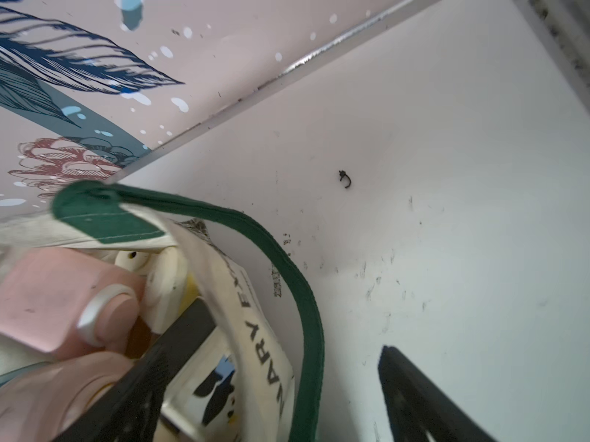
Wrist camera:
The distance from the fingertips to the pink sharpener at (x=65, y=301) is 5 in.
